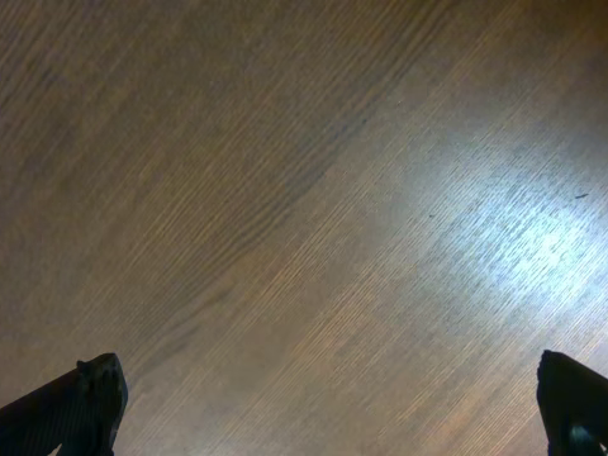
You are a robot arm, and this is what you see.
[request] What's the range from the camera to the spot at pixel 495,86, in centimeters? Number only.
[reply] 28.8
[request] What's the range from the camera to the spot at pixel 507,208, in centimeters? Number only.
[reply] 31.0
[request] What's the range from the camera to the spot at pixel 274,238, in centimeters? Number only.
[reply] 29.9
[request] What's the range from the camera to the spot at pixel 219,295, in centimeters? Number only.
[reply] 30.6
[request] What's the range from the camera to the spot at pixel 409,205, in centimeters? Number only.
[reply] 30.3
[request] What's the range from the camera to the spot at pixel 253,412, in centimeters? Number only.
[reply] 33.0
